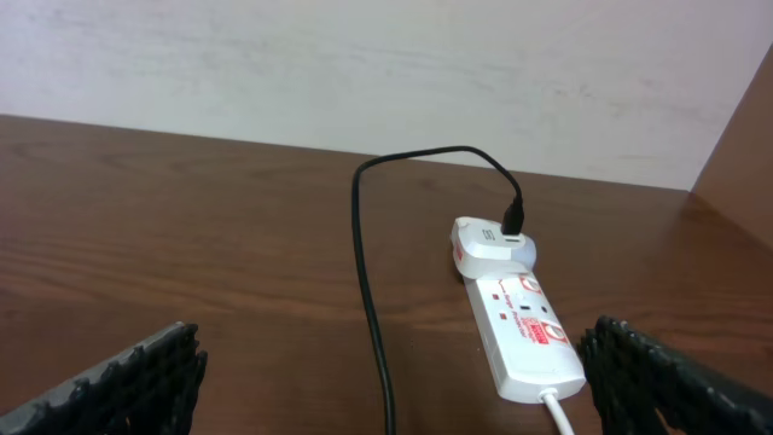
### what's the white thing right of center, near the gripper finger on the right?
it's a white power strip with an adapter plugged into its far end.

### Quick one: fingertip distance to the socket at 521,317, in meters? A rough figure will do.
0.24 m

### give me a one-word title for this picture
charging

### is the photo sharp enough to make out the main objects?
yes, the main objects are clear enough to make out, though the image is a little soft.

